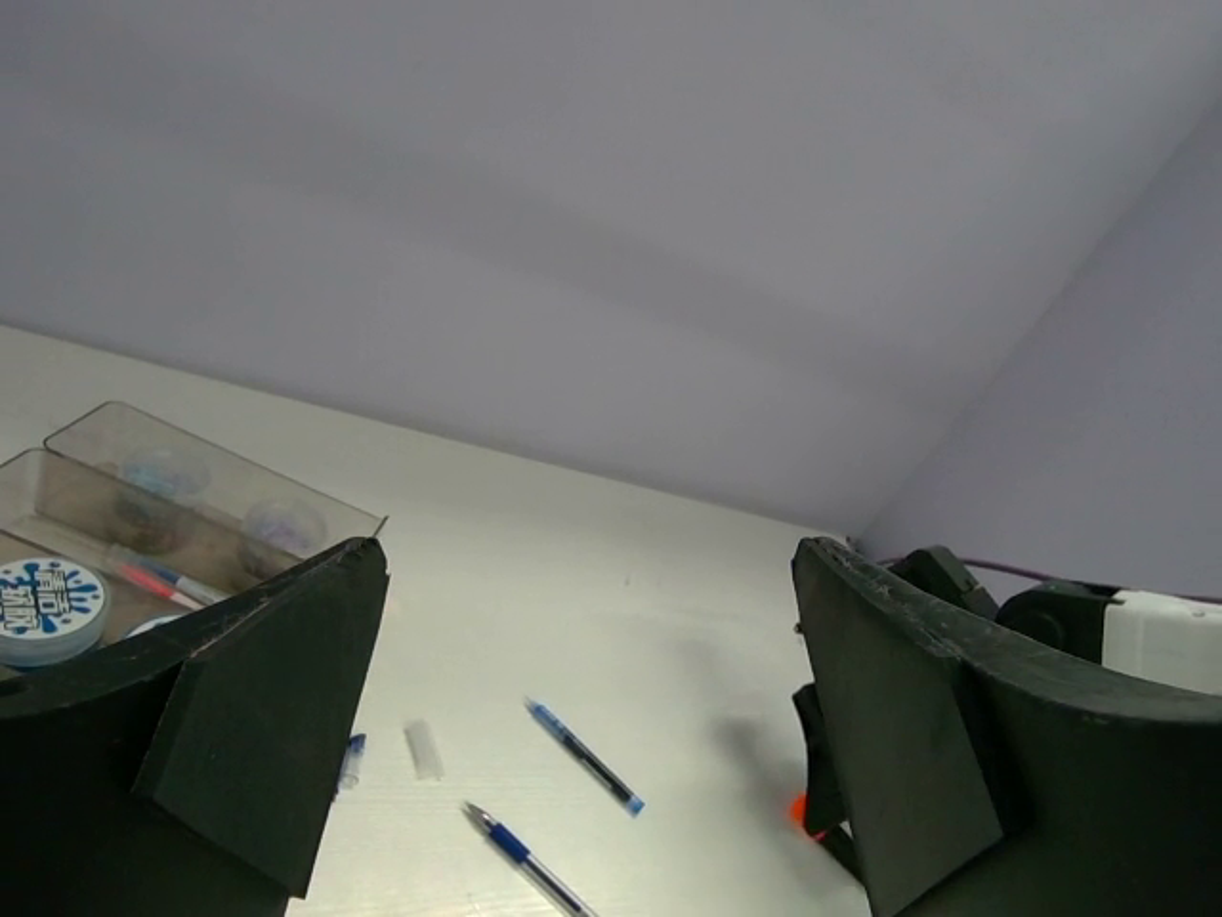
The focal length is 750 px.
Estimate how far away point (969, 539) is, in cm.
102.9
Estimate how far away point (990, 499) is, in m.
1.012
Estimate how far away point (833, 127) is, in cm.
77.0
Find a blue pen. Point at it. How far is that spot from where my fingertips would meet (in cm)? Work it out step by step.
Where the fingertips would meet: pixel (587, 550), depth: about 14.9 cm
Blue pen: pixel (548, 721), depth: about 58.9 cm
Forward = object depth - fingertip depth = 58.9 - 14.9 = 44.0 cm
Right of the fingertips: about -4.8 cm
Down from the fingertips: about 18.3 cm
Total distance = sqrt(forward^2 + right^2 + down^2) = sqrt(44.0^2 + (-4.8)^2 + 18.3^2) = 47.9 cm
